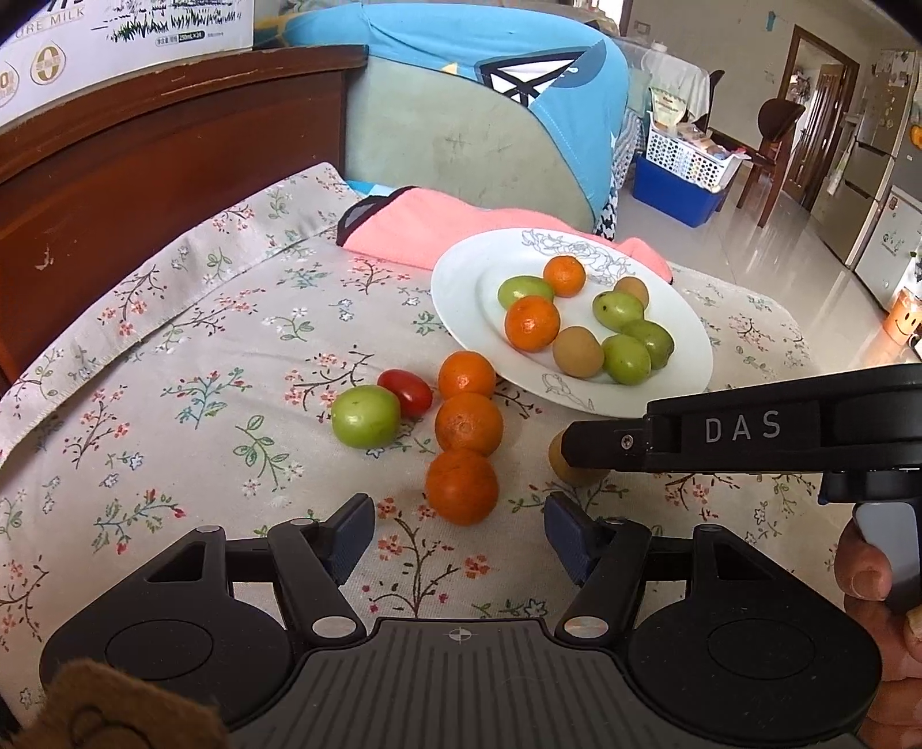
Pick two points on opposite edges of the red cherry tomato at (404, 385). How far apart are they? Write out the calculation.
True size ≈ 2.9 cm
Opposite edges: (392, 368), (424, 414)
Size in the image = √((424 − 392)² + (414 − 368)²) = 56 px
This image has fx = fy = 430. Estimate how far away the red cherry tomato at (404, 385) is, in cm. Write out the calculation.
Depth = focal length × true size ÷ size in the image = 430 × 2.9 ÷ 56 = 22.3 cm
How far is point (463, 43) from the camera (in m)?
0.340
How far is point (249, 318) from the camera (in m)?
0.261
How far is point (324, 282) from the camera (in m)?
0.298
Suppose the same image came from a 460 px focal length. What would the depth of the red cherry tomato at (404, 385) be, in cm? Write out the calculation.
Depth = focal length × true size ÷ size in the image = 460 × 2.9 ÷ 56 = 23.8 cm
